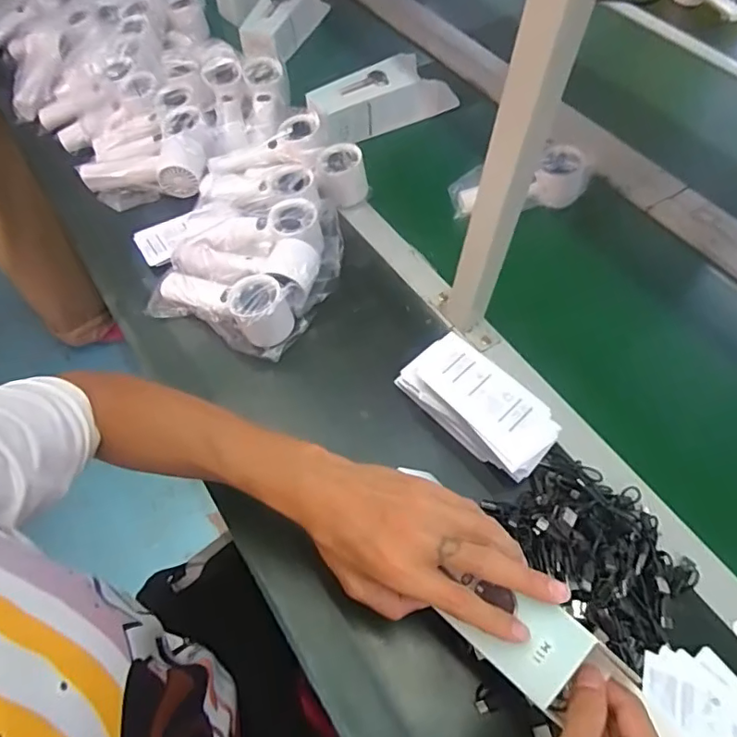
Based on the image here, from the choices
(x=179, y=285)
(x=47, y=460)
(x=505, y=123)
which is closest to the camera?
(x=47, y=460)

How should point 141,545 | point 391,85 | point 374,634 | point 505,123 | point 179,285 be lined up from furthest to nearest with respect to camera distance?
1. point 141,545
2. point 391,85
3. point 179,285
4. point 374,634
5. point 505,123

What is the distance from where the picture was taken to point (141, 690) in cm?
28.7

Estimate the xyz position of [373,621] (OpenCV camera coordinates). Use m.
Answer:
(0.004, 0.222, 0.471)

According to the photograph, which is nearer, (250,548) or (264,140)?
(250,548)

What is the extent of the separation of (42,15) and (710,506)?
4.166ft

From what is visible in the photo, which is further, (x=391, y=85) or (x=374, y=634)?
(x=391, y=85)

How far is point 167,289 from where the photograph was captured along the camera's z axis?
1.974ft

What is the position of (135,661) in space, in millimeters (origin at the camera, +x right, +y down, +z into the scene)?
(-126, 159, 291)

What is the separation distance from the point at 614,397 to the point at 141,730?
0.648m

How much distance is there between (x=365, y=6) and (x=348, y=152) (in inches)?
24.01

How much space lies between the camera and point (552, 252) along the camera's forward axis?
27.76 inches

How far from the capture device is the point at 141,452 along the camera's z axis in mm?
406

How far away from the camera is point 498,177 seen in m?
0.449

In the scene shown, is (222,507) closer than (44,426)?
No

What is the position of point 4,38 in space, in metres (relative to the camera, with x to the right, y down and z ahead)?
(-0.622, -0.564, 0.910)

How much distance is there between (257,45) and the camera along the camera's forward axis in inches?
34.74

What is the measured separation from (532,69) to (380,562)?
13.56 inches

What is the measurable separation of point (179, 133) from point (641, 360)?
664 mm

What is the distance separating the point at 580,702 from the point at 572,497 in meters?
0.202

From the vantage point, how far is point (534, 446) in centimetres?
46.6

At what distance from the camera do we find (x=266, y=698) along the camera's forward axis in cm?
70.5

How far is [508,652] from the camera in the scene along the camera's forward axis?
326 mm
